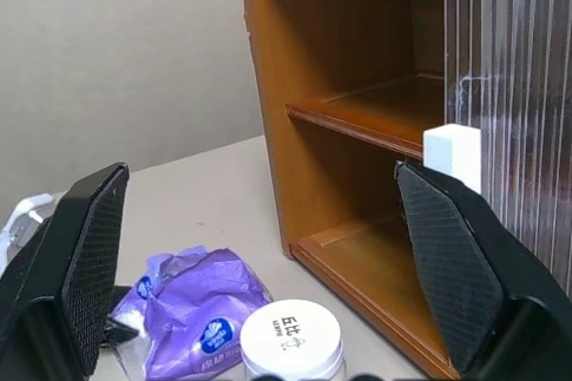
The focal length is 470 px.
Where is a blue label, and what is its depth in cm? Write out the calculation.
Position in the image: (219, 332)
Edge pixels: (200, 346), (229, 324)
Size in pixels = √((229 − 200)² + (346 − 324)²) = 36 px
Physical size ≈ 2.4 cm
Depth = focal length × physical size / size in pixels = 470 × 2.4 / 36 = 31.3 cm
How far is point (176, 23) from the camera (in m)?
0.99
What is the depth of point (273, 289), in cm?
40.7
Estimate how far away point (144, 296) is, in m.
0.35
